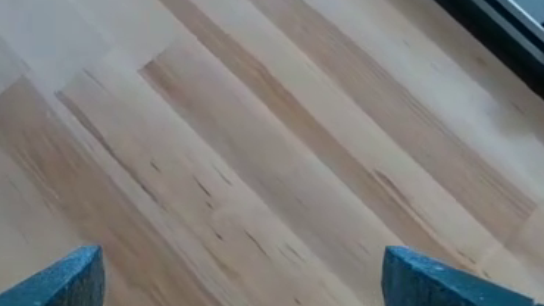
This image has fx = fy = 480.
How much distance separates the camera from the point at [91, 186] in centimeters? Just the number.

26.2

Is the point at [133, 300] more in the foreground than the point at [349, 215]?

yep

What's the depth of the point at [468, 49] in this frame in centimeters? Just the number.

34.1

Depth reading at the point at [327, 34] in centimeters? Just the number.

32.3

What's the distance to the point at [330, 281] from the camera position in centimeters? Just the number.

27.7

What's the range from the camera to the point at [363, 158] in centimeters? Just the number.

30.3

